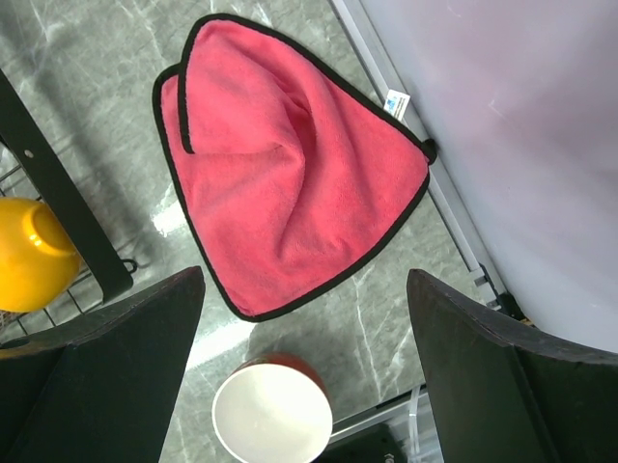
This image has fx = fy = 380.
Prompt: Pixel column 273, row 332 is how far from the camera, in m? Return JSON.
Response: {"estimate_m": 0.413}

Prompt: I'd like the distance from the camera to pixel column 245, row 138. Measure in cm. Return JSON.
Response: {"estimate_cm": 34.6}

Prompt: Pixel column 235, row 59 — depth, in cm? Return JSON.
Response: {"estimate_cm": 34.7}

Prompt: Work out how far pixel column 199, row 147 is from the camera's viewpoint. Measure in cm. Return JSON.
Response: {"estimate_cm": 36.0}

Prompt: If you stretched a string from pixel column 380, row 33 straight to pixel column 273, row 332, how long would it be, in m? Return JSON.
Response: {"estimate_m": 0.321}

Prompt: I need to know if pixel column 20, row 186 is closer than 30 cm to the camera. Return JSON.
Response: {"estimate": false}

